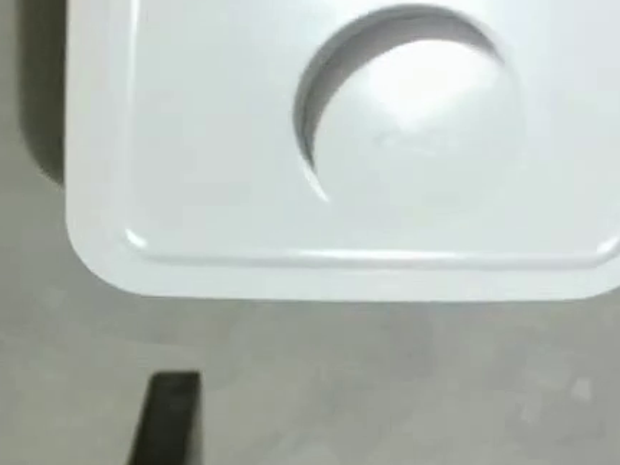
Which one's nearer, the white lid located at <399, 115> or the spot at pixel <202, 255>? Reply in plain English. Of the white lid located at <399, 115> and the spot at pixel <202, 255>, the shallower in depth is the white lid located at <399, 115>.
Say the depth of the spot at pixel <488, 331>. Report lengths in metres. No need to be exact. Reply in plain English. The spot at pixel <488, 331> appears at a camera distance of 0.34m.
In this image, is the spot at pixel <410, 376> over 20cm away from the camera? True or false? True.
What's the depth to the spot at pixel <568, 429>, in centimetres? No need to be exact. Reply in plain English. The camera is separated from the spot at pixel <568, 429> by 37cm.
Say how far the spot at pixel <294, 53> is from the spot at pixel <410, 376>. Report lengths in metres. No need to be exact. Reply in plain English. The Euclidean distance from the spot at pixel <294, 53> to the spot at pixel <410, 376> measures 0.13m.
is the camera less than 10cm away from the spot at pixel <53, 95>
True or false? False.
